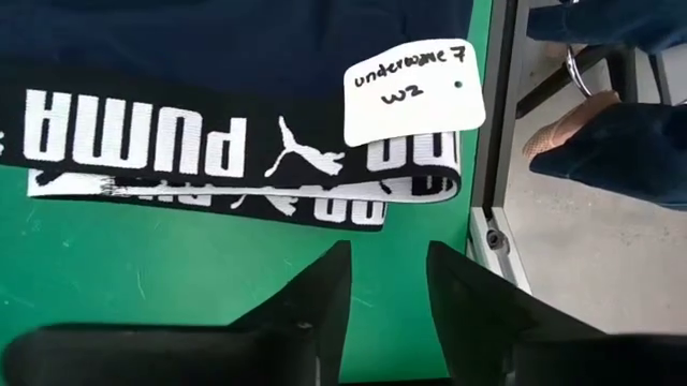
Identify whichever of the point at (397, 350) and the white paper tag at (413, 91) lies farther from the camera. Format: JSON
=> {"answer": "point at (397, 350)"}
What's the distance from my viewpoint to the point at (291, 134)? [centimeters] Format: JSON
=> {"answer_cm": 13.9}
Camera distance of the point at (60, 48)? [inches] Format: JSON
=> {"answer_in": 5.1}
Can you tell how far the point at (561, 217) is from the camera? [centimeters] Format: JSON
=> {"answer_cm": 108.5}
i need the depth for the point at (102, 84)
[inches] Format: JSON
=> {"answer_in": 5.0}
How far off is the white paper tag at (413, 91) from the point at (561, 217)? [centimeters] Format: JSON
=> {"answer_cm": 117.0}
